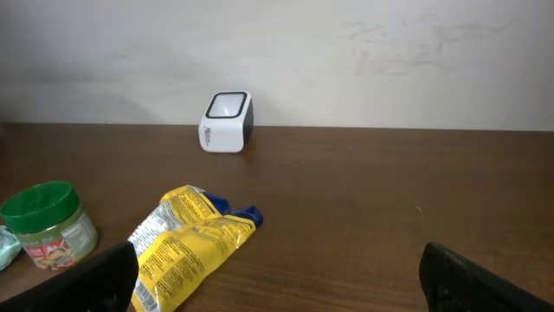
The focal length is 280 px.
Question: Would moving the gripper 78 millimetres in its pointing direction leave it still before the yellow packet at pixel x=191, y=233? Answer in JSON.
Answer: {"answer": true}

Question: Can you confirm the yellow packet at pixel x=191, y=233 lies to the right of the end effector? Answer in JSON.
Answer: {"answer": false}

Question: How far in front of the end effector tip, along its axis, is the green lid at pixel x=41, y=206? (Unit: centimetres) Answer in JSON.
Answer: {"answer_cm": 17.8}

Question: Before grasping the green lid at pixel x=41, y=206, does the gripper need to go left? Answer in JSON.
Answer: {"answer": true}

